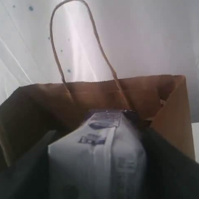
**Question:** Give the 3D distance separating point <23, 7> and point <73, 61>.
**Answer:** 0.172 m

**Question:** How far would I have to move to get from point <61, 15> to point <15, 22> in a straight line?
**Answer:** 0.126 m

**Question:** does point <111, 78> sit further than 1 m away from the lens
Reply YES or NO.
**Answer:** NO

**Question:** Let me check the distance from point <95, 27> to point <111, 78>.
**Answer:** 0.145 m

**Question:** Camera-to-point <23, 7> range?
**Answer:** 0.469 m

**Question:** Which is further off, point <61, 15> or point <73, 61>?
**Answer:** point <73, 61>

**Question:** Please identify which of point <15, 22> and point <4, 87> is nearest the camera.
**Answer:** point <15, 22>

**Question:** Quick one: depth of point <95, 27>?
**Answer:** 0.461 m

